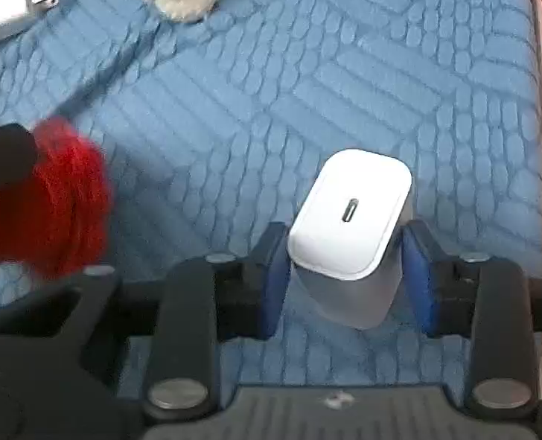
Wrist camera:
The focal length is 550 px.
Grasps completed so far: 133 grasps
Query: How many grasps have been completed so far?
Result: 133 grasps have been completed so far.
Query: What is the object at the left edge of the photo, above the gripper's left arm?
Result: It is something bright red and fuzzy-looking, partly hidden by a dark shape and too blurry to name for sure.
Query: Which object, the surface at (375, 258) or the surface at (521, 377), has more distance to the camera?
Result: the surface at (375, 258)
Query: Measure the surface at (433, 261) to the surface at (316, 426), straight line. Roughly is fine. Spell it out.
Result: fifty-four millimetres
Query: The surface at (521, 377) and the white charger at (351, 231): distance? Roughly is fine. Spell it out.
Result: sixty-six millimetres
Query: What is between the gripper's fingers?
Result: A white block-shaped charger
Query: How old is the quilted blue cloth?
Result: The photo doesn't show how old the cloth is, so I can't tell.
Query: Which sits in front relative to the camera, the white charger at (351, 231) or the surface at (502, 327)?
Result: the surface at (502, 327)
